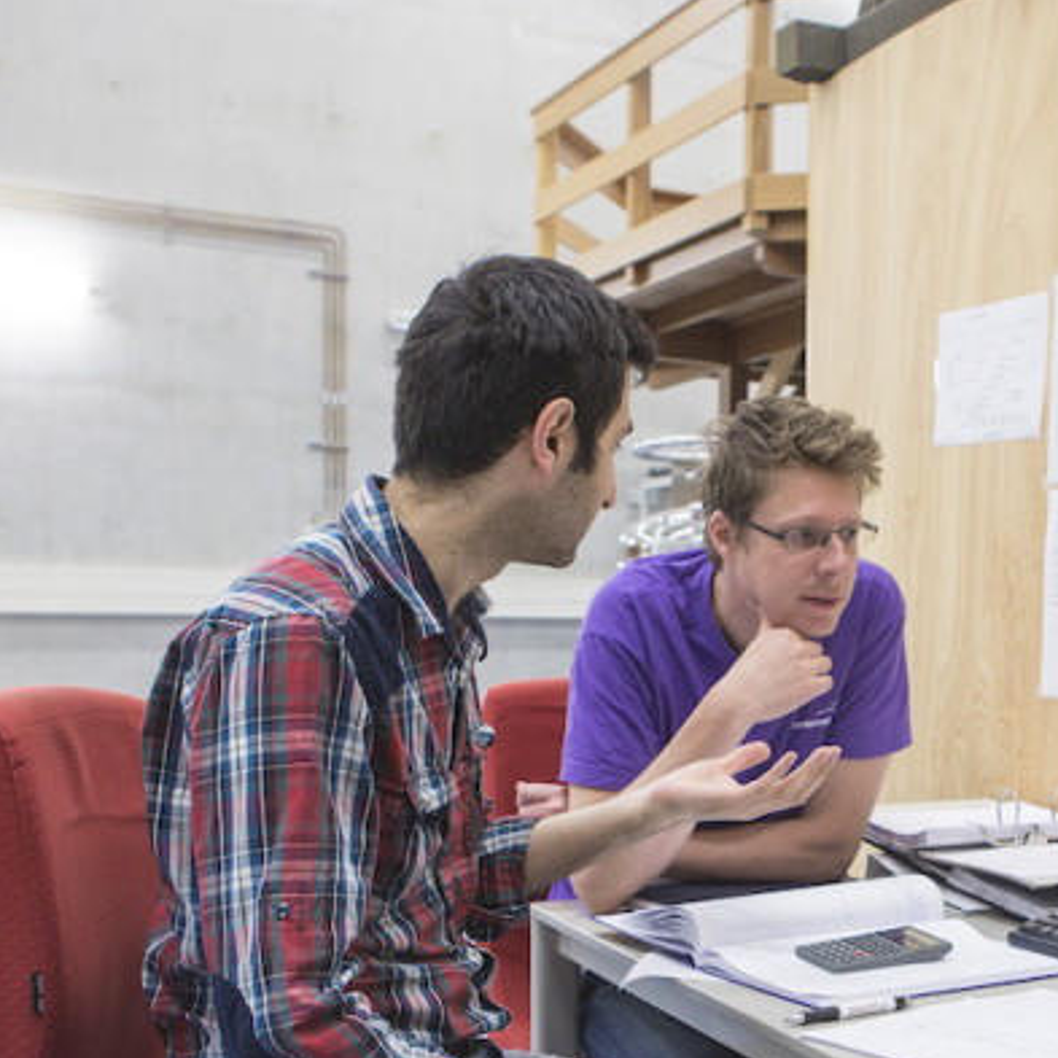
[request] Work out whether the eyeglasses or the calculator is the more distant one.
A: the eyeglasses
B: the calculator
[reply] A
